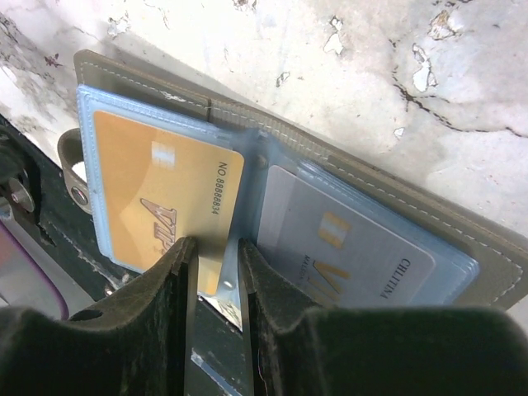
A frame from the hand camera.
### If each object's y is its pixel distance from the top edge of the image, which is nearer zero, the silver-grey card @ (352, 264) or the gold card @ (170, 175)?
The gold card.

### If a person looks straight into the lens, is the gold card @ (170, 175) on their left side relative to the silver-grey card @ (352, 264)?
No.

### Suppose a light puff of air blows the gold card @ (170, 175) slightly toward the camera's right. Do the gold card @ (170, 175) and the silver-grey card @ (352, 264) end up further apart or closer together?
Closer together.

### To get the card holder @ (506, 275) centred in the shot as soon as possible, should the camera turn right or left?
Right.

